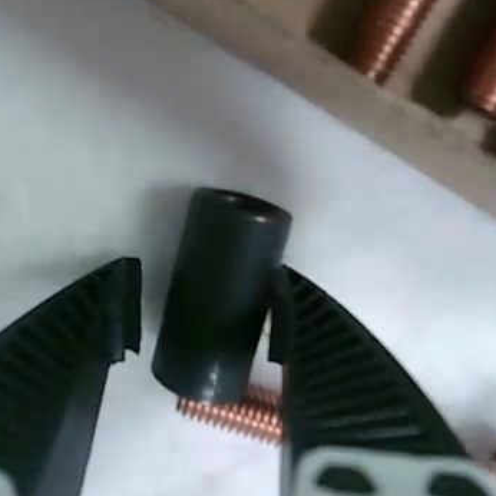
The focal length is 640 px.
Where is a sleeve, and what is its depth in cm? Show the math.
Location: (224, 277)
Edge pixels: (170, 285), (269, 309)
Span in pixels = √((269 − 170)² + (309 − 285)²) = 102 px
True span ≈ 1.8 cm
Distance = focal length × true span ÷ span in pixels = 640 × 1.8 ÷ 102 = 11.3 cm
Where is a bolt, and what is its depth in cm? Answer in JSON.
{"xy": [228, 417], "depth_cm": 12.0}
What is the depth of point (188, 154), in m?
0.114
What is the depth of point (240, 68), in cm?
11.2
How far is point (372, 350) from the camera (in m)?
0.099
